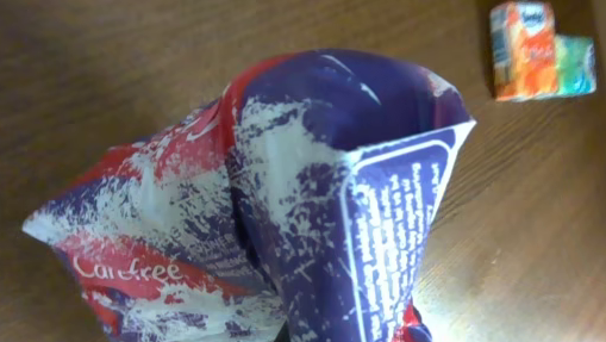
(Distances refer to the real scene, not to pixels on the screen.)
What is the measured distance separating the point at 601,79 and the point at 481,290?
0.31 metres

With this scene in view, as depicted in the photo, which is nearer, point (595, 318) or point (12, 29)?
point (12, 29)

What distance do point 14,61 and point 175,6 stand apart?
2.94 inches

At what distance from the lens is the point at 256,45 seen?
8.79 inches

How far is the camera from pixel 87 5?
184 mm

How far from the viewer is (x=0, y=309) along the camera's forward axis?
0.17 meters

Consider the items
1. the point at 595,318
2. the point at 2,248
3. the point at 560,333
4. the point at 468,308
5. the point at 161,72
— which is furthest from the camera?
the point at 595,318

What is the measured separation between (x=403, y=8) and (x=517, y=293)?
27.4 centimetres

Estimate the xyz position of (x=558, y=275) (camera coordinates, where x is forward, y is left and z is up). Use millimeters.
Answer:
(382, -269, -110)

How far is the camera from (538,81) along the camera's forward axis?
0.32m

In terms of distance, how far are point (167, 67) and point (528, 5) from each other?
0.29 m

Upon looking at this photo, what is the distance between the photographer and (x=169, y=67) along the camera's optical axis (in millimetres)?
201

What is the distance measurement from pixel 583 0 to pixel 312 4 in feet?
1.19

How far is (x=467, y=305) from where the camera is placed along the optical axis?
309 mm

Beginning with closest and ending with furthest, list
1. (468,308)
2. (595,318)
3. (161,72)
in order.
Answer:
(161,72), (468,308), (595,318)

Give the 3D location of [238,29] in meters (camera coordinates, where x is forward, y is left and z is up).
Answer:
(0.218, 0.035, 0.078)

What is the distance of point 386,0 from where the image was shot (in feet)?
0.89

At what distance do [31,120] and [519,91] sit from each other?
332 millimetres

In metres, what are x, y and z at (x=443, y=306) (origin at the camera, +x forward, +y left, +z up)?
(0.296, -0.112, -0.108)

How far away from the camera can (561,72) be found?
1.081 feet

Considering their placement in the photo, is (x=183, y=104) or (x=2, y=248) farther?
(x=183, y=104)

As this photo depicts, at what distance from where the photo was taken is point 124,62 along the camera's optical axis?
0.19m

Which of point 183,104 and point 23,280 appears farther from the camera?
point 183,104
